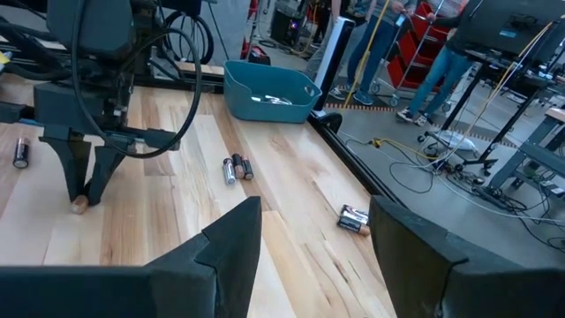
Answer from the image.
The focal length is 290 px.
| end effector approach offset of the small dark battery at column 20, row 162 | 21.7 cm |
| the small dark battery at column 20, row 162 lateral side vs the fingertips | Left |
